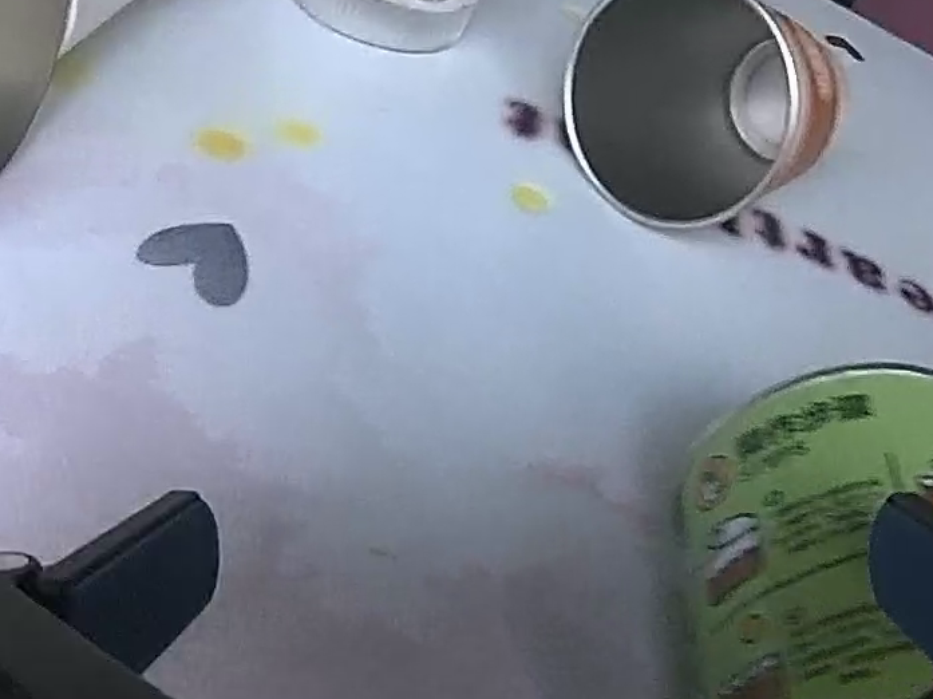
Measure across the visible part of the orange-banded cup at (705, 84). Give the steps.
Physical span ≈ 7.9 cm
Endpoints: (622, 213), (761, 0)
Span in the image = √((761 − 622)² + (213 − 0)²) = 254 px
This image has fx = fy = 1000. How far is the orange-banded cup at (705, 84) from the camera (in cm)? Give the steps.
Depth = focal length × physical span / span in the image = 1000 × 7.9 / 254 = 31.1 cm
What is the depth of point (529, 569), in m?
0.20
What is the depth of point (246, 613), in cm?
16.2
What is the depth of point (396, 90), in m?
0.31
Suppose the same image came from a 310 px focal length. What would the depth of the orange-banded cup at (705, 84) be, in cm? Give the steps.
Depth = focal length × physical span / span in the image = 310 × 7.9 / 254 = 9.6 cm
